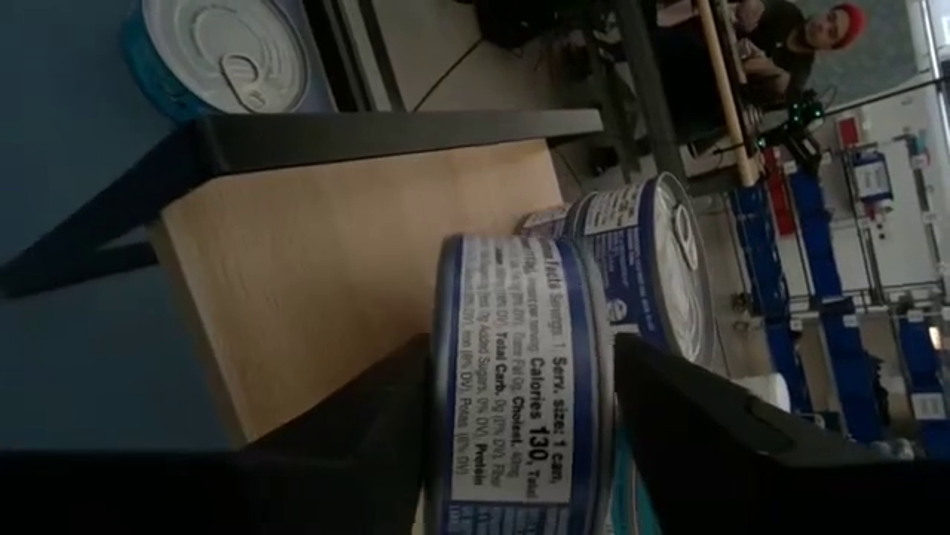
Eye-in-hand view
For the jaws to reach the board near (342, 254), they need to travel 5.1 cm left, 1.0 cm up and 3.9 cm forward.
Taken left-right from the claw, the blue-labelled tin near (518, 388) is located 0.4 cm left.
